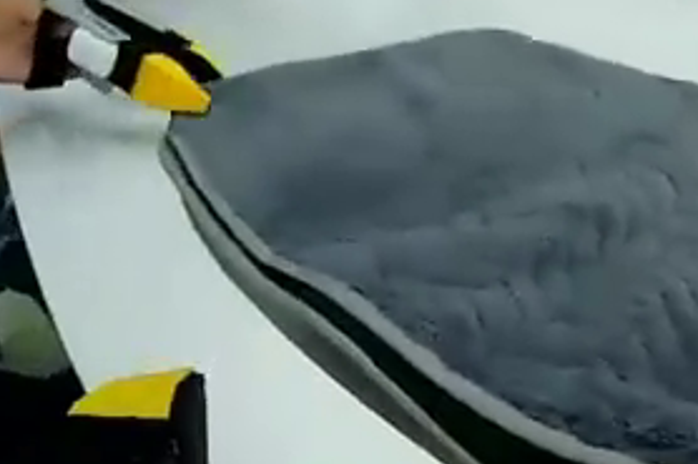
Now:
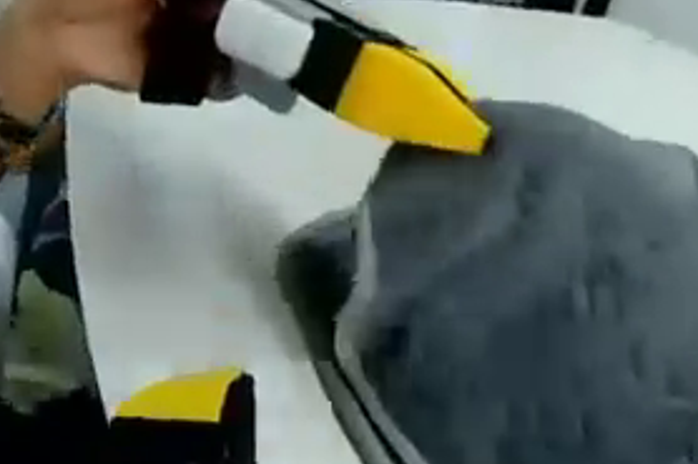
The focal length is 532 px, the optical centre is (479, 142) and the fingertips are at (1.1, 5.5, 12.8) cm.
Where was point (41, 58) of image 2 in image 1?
out of view
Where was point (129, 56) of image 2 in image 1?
[18, 62]
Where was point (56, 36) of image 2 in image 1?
out of view
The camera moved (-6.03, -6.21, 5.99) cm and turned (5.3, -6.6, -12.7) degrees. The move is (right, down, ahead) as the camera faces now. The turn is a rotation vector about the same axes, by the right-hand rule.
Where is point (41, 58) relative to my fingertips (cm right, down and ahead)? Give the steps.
Same point in image 1: out of view, so can't triangulate
Depth: about 17.3 cm
Right of the camera: about -19.3 cm
Down from the camera: about -3.7 cm
From the fingertips = (right, down, depth) - fingertips = (-19.3, -3.7, 17.3) - (1.1, 5.5, 12.8) = (-20.4, -9.2, 4.5) cm
Would the fingertips close on that exact spot? no
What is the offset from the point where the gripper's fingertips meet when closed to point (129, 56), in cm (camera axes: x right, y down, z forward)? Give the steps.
Same point in image 1: (18, 62)
Lens distortion: too large to triangulate
Depth: about 19.1 cm
Right of the camera: about -15.1 cm
Down from the camera: about -3.7 cm
From the fingertips = (right, down, depth) - fingertips = (-15.1, -3.7, 19.1) - (1.1, 5.5, 12.8) = (-16.2, -9.2, 6.3) cm
Would the fingertips close on that exact spot? no
